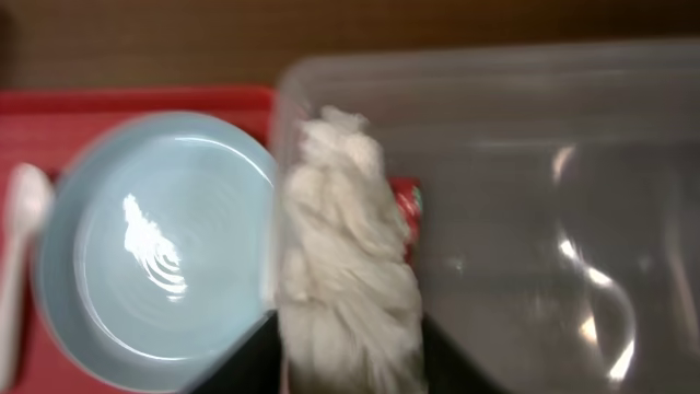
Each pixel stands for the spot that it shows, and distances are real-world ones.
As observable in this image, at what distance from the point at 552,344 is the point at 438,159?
0.456 ft

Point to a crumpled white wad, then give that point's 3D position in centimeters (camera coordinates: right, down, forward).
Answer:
[350,273], at (0.1, 1.8, 8.2)

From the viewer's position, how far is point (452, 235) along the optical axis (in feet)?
0.778

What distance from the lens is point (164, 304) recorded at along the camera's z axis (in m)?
0.243

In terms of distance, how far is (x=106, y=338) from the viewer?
238 millimetres

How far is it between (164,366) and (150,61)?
22.6cm

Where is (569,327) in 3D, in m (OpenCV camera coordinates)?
(0.142, 0.084, 0.224)

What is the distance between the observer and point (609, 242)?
23.0 cm

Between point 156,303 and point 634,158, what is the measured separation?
341 mm

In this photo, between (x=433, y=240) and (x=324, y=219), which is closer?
(x=324, y=219)

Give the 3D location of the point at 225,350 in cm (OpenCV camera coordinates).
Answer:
(-7.8, 10.0, 22.7)

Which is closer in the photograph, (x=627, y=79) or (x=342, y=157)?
(x=342, y=157)

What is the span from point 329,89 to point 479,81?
6.9 centimetres

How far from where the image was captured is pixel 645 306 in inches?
8.75

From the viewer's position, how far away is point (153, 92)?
0.256 metres

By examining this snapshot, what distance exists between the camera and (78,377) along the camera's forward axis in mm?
241

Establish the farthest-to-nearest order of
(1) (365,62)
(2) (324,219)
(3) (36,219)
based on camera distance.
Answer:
(3) (36,219), (1) (365,62), (2) (324,219)

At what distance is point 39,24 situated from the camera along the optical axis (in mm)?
293
